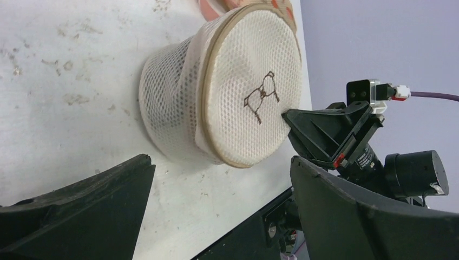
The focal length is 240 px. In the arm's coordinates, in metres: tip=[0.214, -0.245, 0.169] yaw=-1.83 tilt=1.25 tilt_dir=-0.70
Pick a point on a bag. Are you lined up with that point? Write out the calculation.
Bag: at (220, 79)
Where the gripper would land, going straight down: (107, 161)
Error right in the picture ≈ 0.029 m
Error up in the picture ≈ 0.069 m
Picture right, in the arm's axes = (cos(yaw), sin(yaw)) = (cos(-1.83), sin(-1.83)) = (-0.256, -0.967)
Picture up, in the arm's axes = (-sin(yaw), cos(yaw)) = (0.967, -0.256)
Move = error right * picture right + error up * picture up = 0.029 * (-0.256, -0.967) + 0.069 * (0.967, -0.256) = (0.059, -0.046) m
Goal = tip + move = (0.214, -0.245) + (0.059, -0.046) = (0.273, -0.291) m
Length of the move = sqrt(0.059^2 + (-0.046)^2) = 0.075 m
Lined up (within 0.02 m)? 0.075 >= 0.02, so no
